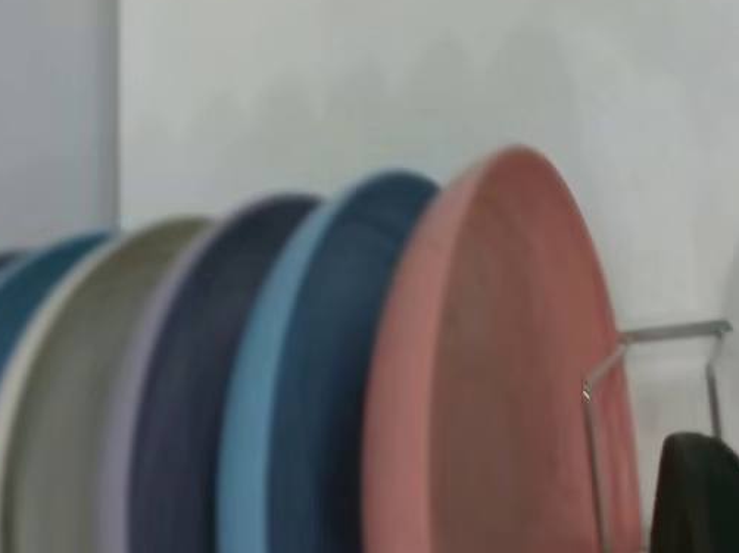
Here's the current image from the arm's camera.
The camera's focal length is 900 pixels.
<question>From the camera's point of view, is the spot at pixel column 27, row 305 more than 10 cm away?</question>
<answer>yes</answer>
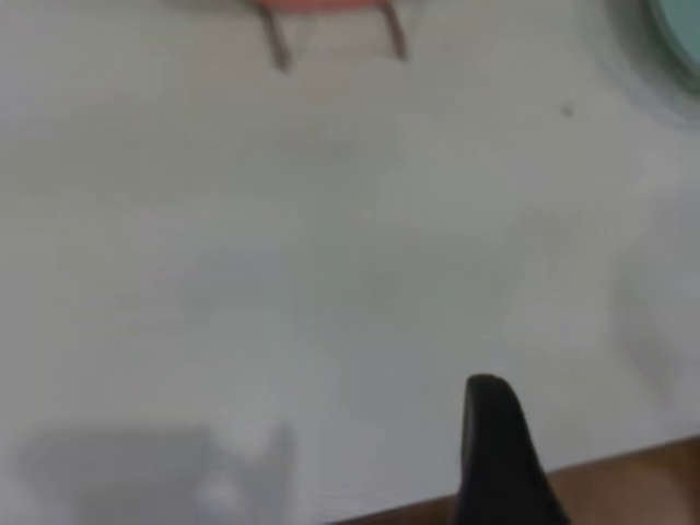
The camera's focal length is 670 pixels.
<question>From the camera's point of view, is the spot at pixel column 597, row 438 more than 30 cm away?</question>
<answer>yes</answer>
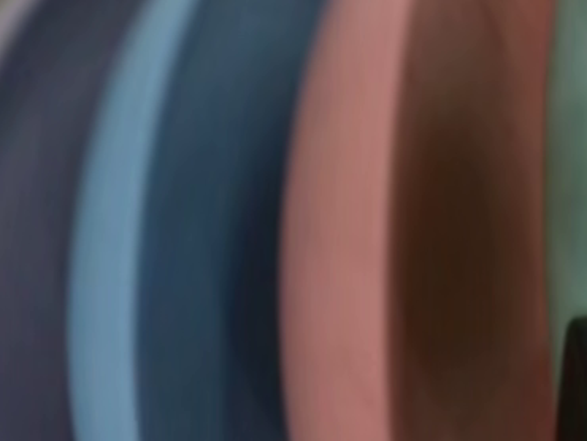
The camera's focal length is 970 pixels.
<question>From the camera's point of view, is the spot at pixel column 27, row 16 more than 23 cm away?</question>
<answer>no</answer>
